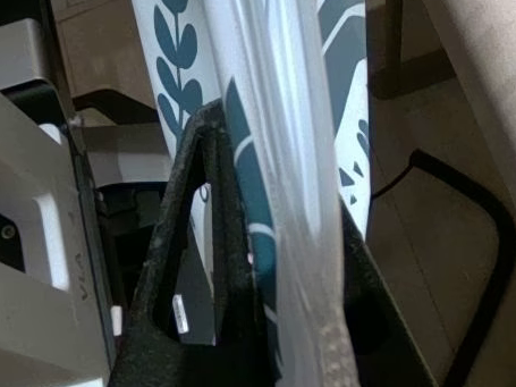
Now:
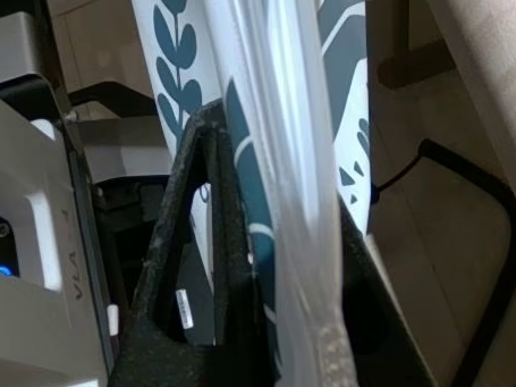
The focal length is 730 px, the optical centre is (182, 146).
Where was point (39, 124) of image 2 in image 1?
[46, 128]
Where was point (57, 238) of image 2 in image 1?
[64, 240]
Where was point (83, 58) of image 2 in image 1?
[79, 66]
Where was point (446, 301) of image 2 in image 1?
[435, 309]
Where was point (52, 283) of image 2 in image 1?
[60, 283]
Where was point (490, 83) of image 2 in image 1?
[491, 92]
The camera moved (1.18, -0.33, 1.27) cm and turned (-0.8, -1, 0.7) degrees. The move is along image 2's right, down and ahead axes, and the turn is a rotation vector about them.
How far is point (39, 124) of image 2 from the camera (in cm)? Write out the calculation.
In image 1: (46, 128)
Lens distortion: small
Without the rotation = (46, 128) rotated by (0.8, 1, -0.7) degrees = (59, 119)
Parallax in x = 59 − 39 = 20 px
Pixels from centre = 59 − 182 = -123 px
Depth = (focal length × move right − pixels from centre × move ahead) / parallax = (730 × 1.18 − (-123) × 1.27) / 20 = (861.4 − (-156.21)) / 20 = 1017.61 / 20 = 50.9 cm
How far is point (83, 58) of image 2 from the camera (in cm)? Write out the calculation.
In image 1: (79, 66)
Lens distortion: small
Without the rotation = (79, 66) rotated by (0.8, 1, -0.7) degrees = (91, 57)
Parallax in x = 91 − 83 = 8 px, too small to triangulate
Estimated depth ≈ 125.6 cm
